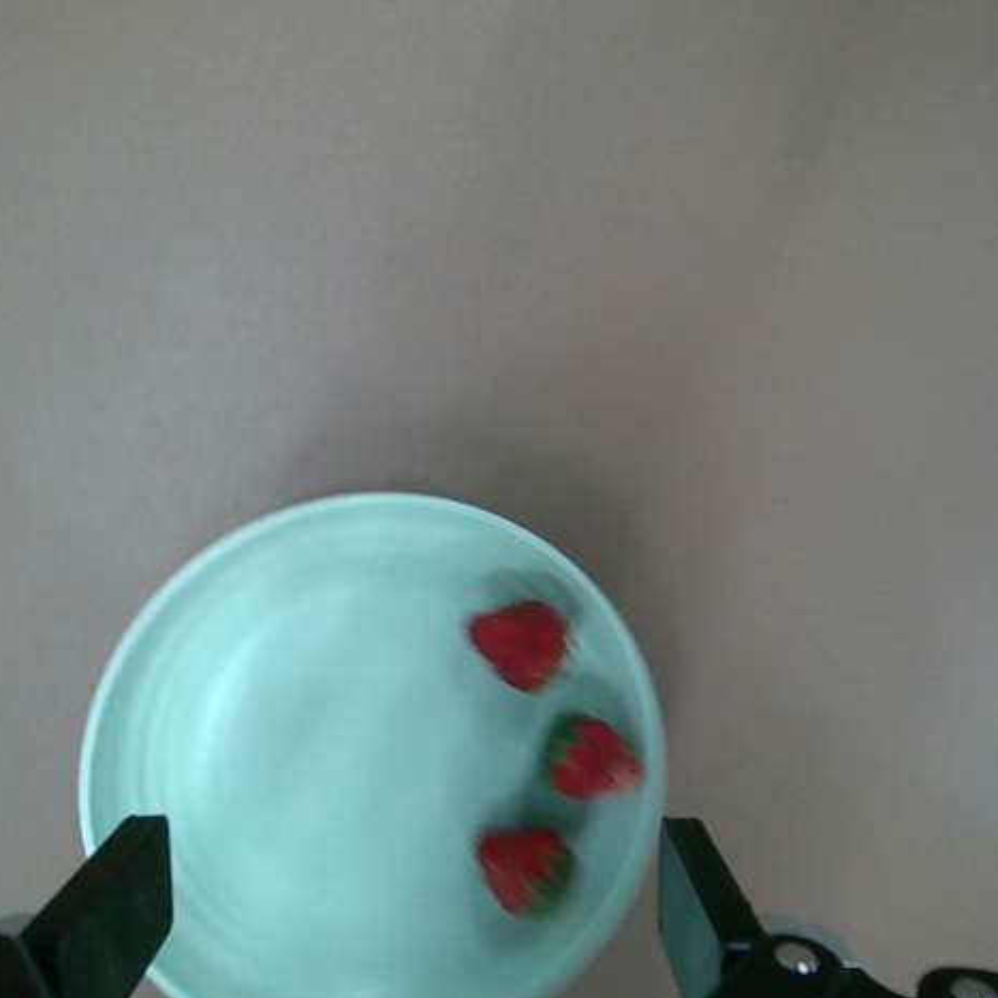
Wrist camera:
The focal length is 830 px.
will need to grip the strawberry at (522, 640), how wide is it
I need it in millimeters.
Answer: 29
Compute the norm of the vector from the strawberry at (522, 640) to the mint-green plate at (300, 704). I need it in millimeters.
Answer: 82
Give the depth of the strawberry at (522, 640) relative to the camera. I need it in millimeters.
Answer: 282
